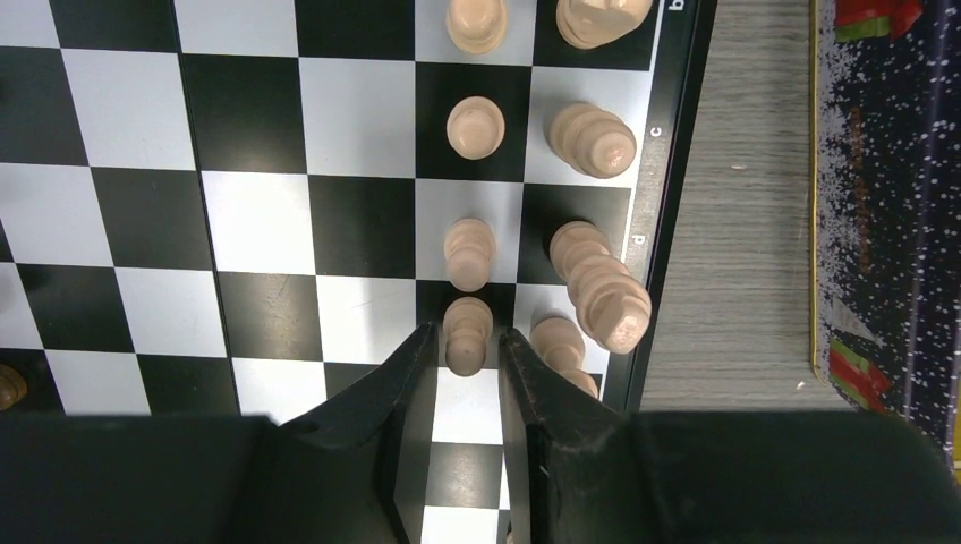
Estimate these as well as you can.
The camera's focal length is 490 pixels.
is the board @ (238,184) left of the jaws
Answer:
yes
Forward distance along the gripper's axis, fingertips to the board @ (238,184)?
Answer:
1.3 inches
